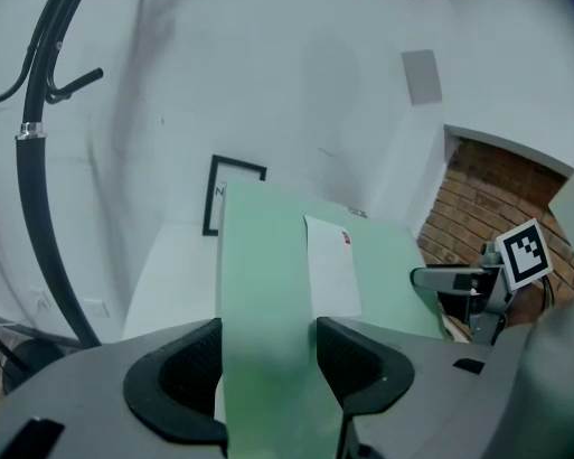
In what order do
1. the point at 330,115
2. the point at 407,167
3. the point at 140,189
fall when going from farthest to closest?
the point at 407,167 → the point at 330,115 → the point at 140,189

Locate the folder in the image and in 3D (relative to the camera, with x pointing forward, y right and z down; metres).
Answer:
(280,310), at (0.096, -0.003, 0.049)

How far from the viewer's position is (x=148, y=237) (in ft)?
1.268

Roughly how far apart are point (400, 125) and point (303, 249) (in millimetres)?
839

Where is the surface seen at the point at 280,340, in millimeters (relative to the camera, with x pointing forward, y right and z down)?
(89, -3, 65)

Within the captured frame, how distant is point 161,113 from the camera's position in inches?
11.28

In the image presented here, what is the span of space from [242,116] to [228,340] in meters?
0.463

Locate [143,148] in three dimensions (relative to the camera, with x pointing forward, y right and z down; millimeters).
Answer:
(299, -332, -199)

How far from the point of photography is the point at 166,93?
0.270m

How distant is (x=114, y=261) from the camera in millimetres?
358

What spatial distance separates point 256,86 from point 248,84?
0.021 m

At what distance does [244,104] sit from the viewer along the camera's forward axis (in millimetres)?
363

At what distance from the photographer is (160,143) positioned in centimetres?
31.5

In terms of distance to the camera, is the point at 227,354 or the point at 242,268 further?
the point at 242,268

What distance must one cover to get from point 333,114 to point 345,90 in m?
0.098

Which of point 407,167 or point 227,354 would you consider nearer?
point 227,354

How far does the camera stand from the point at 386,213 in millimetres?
693

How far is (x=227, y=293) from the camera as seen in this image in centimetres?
8.9
